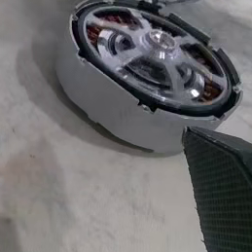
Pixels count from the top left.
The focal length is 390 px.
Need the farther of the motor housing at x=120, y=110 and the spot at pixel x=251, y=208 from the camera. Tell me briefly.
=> the motor housing at x=120, y=110
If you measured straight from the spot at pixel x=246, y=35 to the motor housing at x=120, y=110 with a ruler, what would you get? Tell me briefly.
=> Close to 16.7 centimetres.
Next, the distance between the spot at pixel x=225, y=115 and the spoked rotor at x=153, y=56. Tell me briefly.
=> ~3.6 centimetres
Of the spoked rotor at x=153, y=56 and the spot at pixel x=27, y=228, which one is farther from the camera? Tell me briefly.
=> The spoked rotor at x=153, y=56.
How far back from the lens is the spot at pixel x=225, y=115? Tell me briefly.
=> Roughly 16.0 centimetres from the viewpoint.
